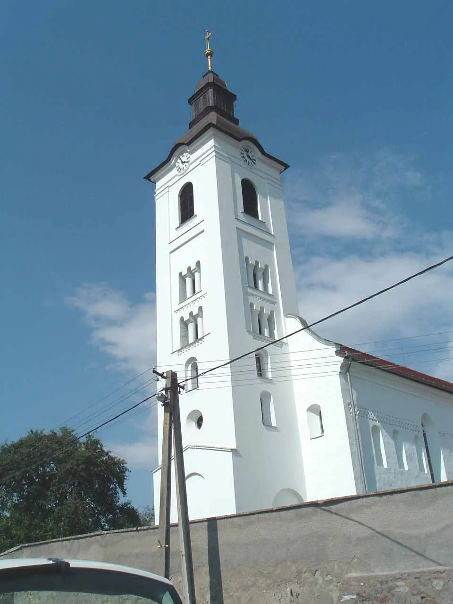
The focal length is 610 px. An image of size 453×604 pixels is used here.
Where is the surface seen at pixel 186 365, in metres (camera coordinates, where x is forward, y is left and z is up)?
(26.39, 1.76, -2.78)

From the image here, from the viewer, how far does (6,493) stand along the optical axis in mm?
36906

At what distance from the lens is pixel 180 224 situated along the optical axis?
30.3 metres

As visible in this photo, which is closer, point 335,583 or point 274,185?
point 335,583

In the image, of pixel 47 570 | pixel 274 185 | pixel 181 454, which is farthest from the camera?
pixel 274 185

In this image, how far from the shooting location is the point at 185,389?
85.1ft

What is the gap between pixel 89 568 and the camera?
4.04m

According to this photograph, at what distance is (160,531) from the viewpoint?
43.8 ft

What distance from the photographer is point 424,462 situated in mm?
27562

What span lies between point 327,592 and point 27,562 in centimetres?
766

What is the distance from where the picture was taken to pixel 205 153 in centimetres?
3034

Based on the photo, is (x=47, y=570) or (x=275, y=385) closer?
(x=47, y=570)

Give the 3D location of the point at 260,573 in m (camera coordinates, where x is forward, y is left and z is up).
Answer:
(11.27, -0.63, -5.04)

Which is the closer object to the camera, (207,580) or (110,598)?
(110,598)

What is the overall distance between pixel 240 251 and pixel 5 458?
22008mm

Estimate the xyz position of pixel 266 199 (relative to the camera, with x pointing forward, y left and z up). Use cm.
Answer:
(3177, -211, 537)

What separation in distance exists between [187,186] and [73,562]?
92.6 ft

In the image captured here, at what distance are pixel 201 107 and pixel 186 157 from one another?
5.05 m

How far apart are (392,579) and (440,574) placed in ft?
2.56

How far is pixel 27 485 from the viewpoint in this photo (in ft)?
122

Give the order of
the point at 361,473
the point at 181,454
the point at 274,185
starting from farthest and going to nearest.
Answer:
the point at 274,185
the point at 361,473
the point at 181,454

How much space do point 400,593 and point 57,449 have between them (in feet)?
107

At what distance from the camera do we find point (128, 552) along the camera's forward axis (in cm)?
1384
